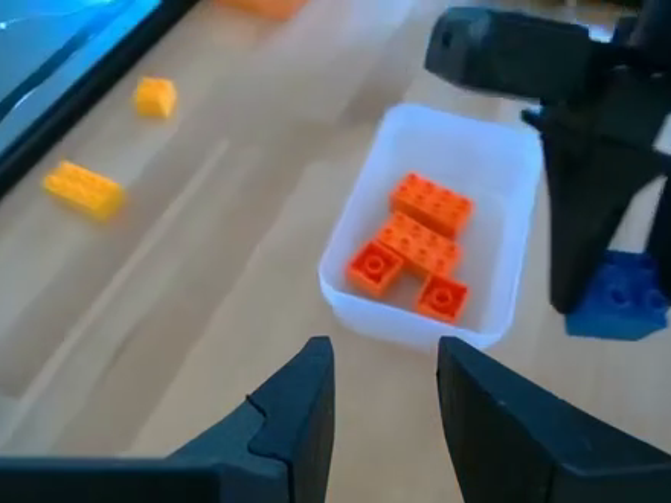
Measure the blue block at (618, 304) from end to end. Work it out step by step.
True size ≈ 3.7 cm
Endpoints: (615, 339), (623, 251)
Size in pixels = √((623 - 615)² + (339 - 251)²) = 88 px
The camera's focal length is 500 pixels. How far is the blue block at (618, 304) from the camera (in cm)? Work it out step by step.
Distance = focal length · true size / size in pixels = 500 · 3.7 / 88 = 21.0 cm
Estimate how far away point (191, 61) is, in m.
0.55
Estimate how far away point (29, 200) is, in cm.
44.8
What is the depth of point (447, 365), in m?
0.10
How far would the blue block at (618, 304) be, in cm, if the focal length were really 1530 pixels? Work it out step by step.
Distance = focal length · true size / size in pixels = 1530 · 3.7 / 88 = 64.3 cm
